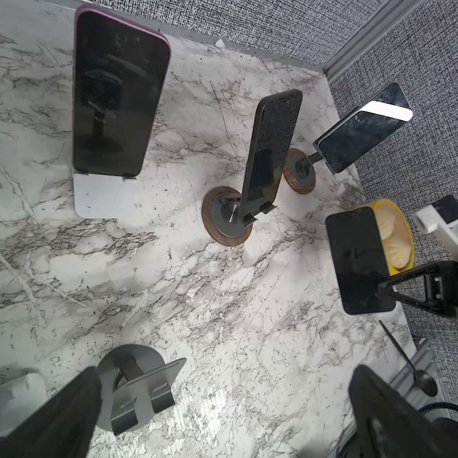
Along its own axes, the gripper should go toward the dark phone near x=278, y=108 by 59 millimetres right and 78 millimetres up.
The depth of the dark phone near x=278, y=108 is 264 millimetres.
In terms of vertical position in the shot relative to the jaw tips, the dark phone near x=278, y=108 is further up.
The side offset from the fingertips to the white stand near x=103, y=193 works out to 147 millimetres left.
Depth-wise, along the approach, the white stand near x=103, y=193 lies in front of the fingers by 244 millimetres.
